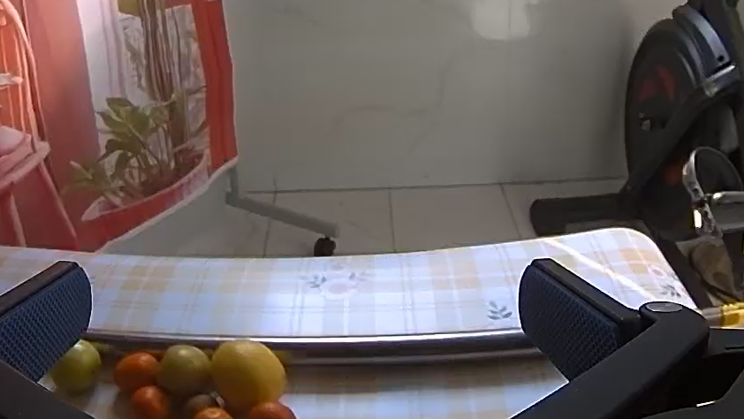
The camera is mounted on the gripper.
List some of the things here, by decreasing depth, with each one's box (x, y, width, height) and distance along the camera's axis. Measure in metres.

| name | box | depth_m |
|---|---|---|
| orange fruit | [113, 352, 45, 40] | 0.503 |
| green fruit | [49, 340, 53, 53] | 0.499 |
| green fruit | [156, 345, 54, 52] | 0.489 |
| green fruit | [211, 340, 75, 71] | 0.475 |

